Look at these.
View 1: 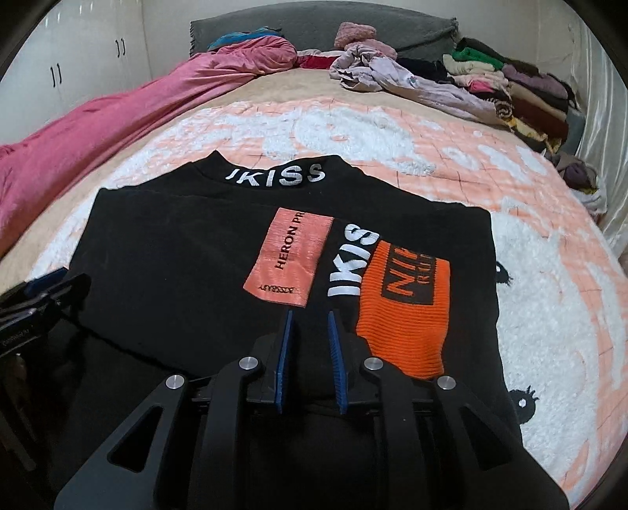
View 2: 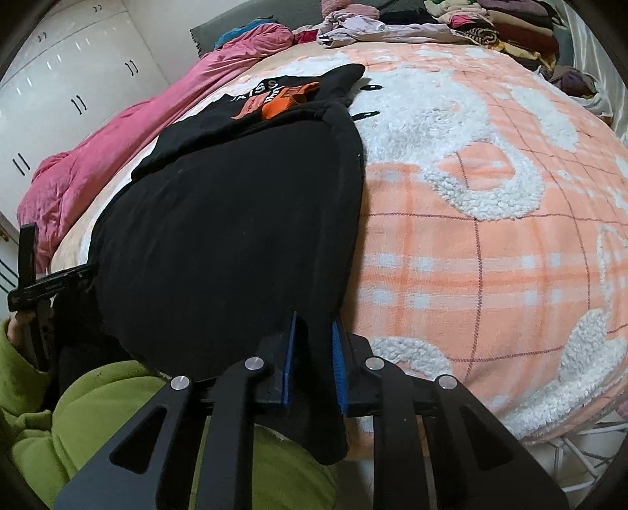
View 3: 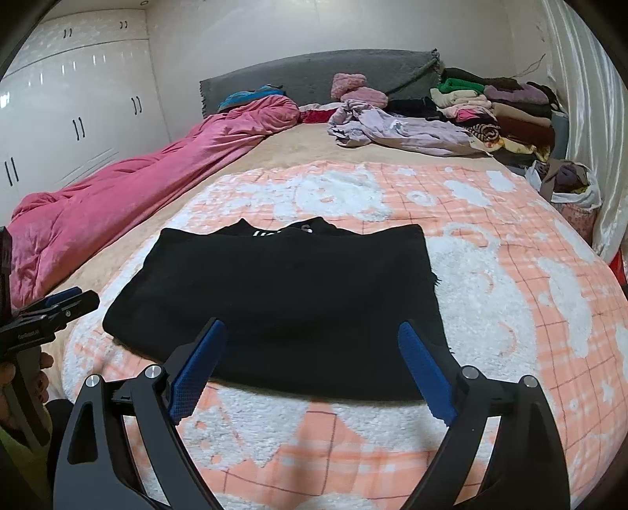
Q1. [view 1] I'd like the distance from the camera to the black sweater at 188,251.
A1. 14.6 centimetres

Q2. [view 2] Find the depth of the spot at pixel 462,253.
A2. 10.7 centimetres

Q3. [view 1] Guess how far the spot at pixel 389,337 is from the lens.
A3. 10.8 centimetres

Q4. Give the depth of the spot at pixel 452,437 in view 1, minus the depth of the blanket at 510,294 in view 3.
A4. -17.4 centimetres

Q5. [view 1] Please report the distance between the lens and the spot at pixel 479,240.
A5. 14.9 centimetres

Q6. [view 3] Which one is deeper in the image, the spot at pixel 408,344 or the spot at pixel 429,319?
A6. the spot at pixel 429,319

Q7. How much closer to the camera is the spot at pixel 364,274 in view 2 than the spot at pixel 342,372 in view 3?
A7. 6.7 centimetres

